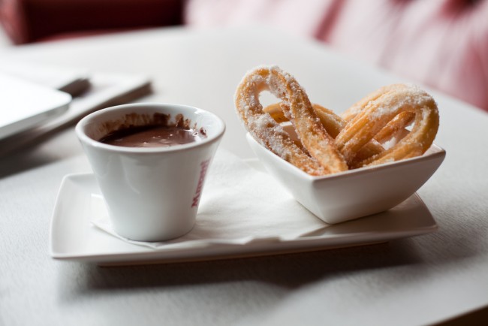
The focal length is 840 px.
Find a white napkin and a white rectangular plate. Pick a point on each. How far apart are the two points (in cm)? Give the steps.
White napkin: at (233, 210), depth ≈ 51.0 cm
White rectangular plate: at (122, 252), depth ≈ 45.5 cm
Difference in the image plane ≈ 6.3 cm
Depth difference = 51.0 - 45.5 = 5.5 cm
Total distance = √(difference in the image plane² + depth difference²) = √(6.3² + 5.5²) = 8.4 cm
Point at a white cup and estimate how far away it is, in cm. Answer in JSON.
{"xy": [149, 172], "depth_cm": 45.8}
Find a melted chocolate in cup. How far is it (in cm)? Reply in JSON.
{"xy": [153, 132], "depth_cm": 51.8}
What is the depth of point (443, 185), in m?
0.570
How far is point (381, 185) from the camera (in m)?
0.474
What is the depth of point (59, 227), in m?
0.483
